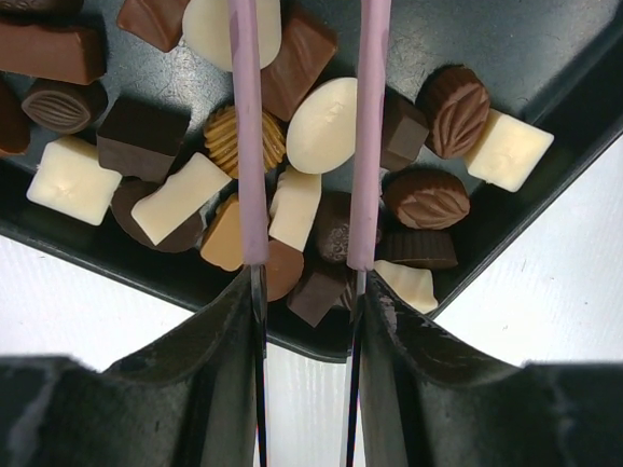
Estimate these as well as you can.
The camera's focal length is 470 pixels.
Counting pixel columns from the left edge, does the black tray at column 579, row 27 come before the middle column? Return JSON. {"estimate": "no"}
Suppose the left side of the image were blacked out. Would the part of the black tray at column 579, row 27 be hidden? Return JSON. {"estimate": "no"}
